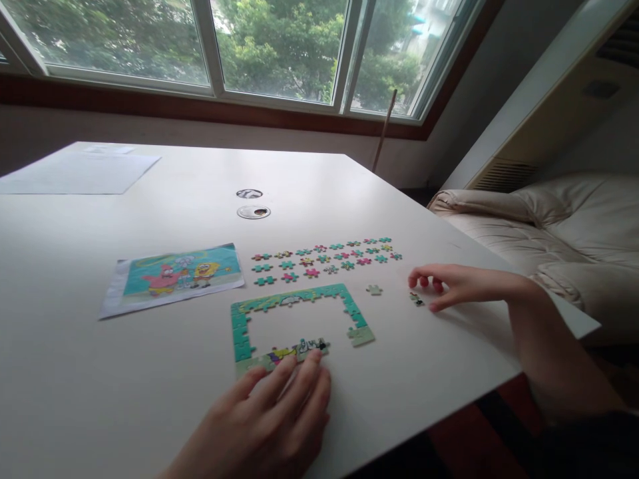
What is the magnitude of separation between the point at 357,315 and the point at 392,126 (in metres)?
1.82

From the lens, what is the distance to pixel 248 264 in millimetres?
324

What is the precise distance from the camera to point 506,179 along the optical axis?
147.2 cm

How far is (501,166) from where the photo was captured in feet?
4.63

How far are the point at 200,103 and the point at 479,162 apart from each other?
6.248ft

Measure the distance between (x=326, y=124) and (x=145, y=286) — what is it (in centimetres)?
154.8

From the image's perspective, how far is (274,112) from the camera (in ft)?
4.05

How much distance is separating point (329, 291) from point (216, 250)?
20.0 cm

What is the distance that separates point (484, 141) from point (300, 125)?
1293mm

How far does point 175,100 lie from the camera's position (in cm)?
114.7

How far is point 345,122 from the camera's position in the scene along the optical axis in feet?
4.46

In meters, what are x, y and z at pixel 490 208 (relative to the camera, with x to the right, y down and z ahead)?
(1.157, -0.282, 1.306)

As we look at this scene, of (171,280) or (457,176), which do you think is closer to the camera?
(171,280)

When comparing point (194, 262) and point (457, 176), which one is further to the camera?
point (457, 176)

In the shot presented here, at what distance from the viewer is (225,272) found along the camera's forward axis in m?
0.31

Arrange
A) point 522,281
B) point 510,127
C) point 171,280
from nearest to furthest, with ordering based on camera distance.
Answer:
1. point 522,281
2. point 171,280
3. point 510,127

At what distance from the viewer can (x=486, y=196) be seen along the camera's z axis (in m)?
1.32

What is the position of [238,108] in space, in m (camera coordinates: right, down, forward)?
(-0.471, -1.025, 1.206)

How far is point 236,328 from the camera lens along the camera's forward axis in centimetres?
24.3

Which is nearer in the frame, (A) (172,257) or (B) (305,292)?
(B) (305,292)

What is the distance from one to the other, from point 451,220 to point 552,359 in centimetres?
130.9

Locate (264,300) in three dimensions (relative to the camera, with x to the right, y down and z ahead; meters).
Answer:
(-0.070, 0.105, 0.274)

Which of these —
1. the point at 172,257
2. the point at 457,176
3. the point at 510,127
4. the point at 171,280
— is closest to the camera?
the point at 171,280
